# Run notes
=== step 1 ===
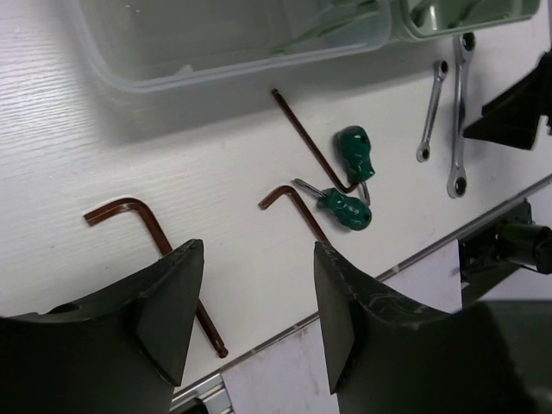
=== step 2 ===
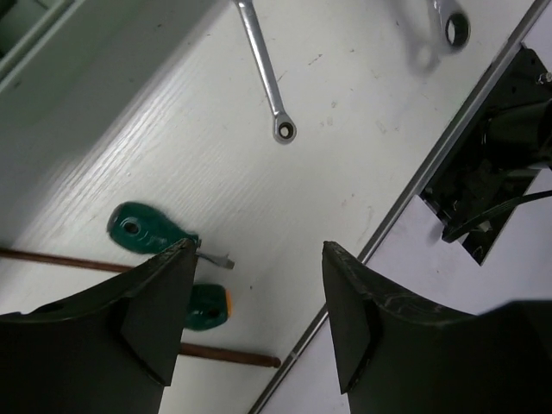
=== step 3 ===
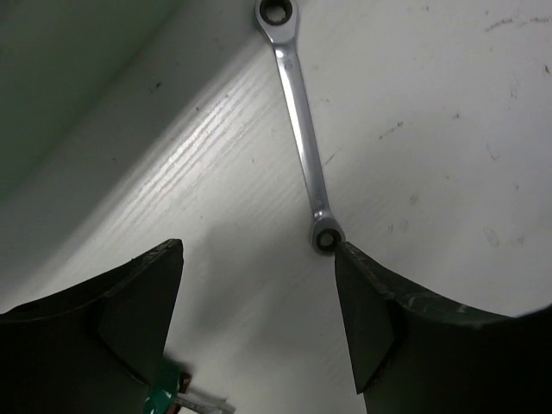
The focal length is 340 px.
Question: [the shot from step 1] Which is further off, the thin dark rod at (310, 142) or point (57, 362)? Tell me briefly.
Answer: The thin dark rod at (310, 142) is the farther one.

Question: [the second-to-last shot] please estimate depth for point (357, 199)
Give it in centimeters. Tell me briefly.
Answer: Looks like 30.8 cm.

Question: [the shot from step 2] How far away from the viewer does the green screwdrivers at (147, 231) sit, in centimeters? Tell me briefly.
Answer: 22.4 cm or so.

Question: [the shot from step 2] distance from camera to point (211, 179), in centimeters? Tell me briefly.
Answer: Its depth is about 26.4 cm.

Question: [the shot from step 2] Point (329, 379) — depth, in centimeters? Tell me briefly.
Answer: Somewhere near 31.2 cm.

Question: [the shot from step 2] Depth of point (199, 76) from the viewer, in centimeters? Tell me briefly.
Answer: The camera is 25.5 cm from point (199, 76).

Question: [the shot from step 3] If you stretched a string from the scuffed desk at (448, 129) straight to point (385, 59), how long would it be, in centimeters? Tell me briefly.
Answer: approx 5.1 cm

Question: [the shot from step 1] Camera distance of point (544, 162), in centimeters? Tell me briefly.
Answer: Maybe 61.3 cm.

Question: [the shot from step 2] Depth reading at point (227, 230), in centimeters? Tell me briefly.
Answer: I'd say 27.2 cm.

